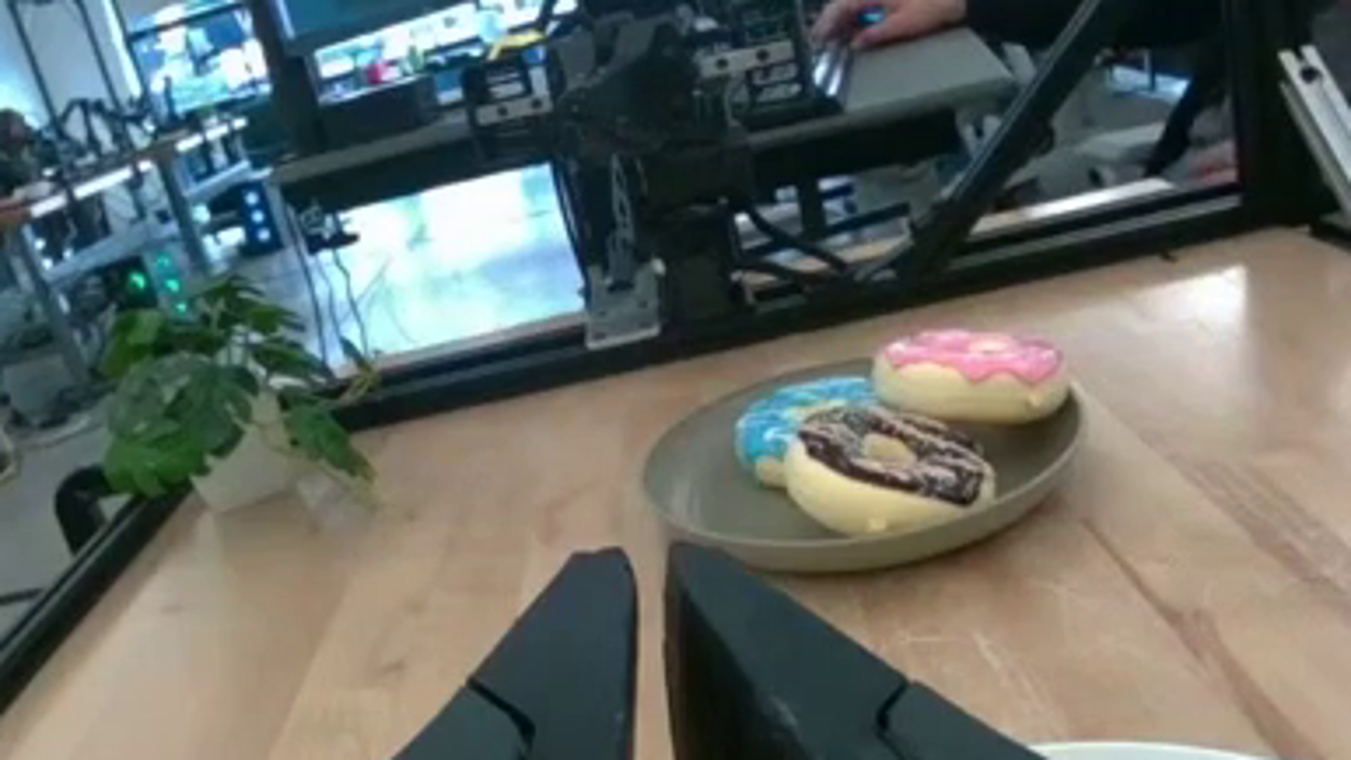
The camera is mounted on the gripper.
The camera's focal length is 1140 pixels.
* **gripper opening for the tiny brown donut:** 3 inches
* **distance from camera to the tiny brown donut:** 17 inches
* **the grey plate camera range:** 17 inches
